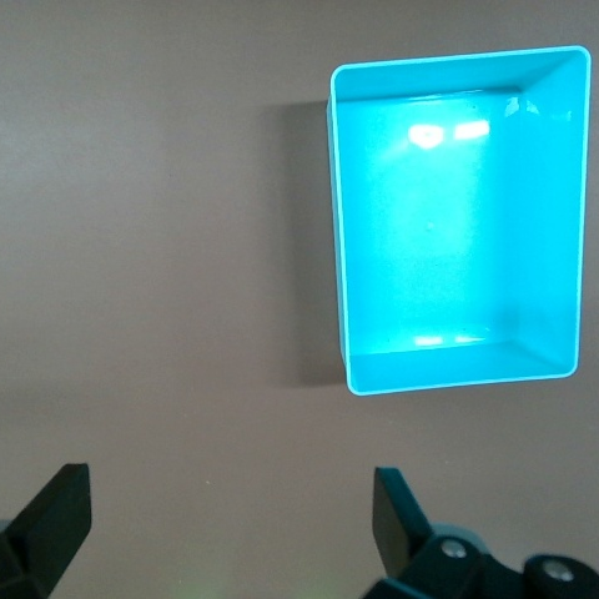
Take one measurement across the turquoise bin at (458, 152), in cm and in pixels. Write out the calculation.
True size ≈ 32.2 cm
Opposite edges: (457, 56), (475, 383)
Size in pixels = √((475 - 457)² + (383 - 56)²) = 327 px
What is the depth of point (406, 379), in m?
0.515
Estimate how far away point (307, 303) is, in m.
0.582
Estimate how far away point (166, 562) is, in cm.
64.8
